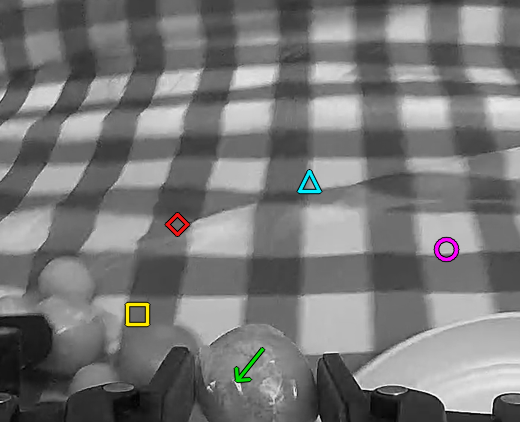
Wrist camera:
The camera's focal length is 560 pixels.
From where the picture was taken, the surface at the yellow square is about 27.2 cm away.
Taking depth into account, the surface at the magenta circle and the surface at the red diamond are 14.7 cm apart.
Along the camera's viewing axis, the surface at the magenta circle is 28.2 cm out.
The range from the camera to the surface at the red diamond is 31.1 cm.
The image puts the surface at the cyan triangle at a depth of 33.6 cm.
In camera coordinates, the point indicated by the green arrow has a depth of 12.8 cm.
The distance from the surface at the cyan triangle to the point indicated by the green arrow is 21.9 cm.
